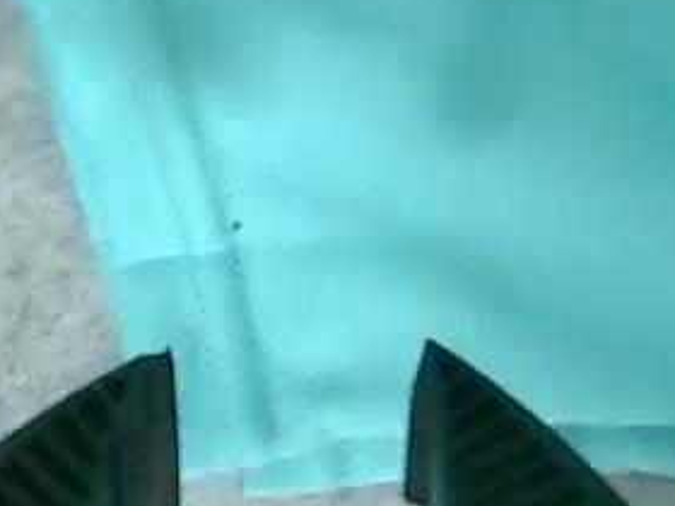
The distance between the lens and the spot at pixel (x=384, y=92) is 7 in.
The vector from the spot at pixel (x=384, y=92) to the spot at pixel (x=230, y=51) has a length of 1 in.
The z-distance from the camera to the spot at pixel (x=230, y=51) is 6 in.
The distance separating the spot at pixel (x=372, y=59) and the spot at pixel (x=587, y=350) is roughly 3 in.
From the lens, the spot at pixel (x=372, y=59) is about 7 in away.
The distance from the camera to the spot at pixel (x=155, y=398) is 5 in.
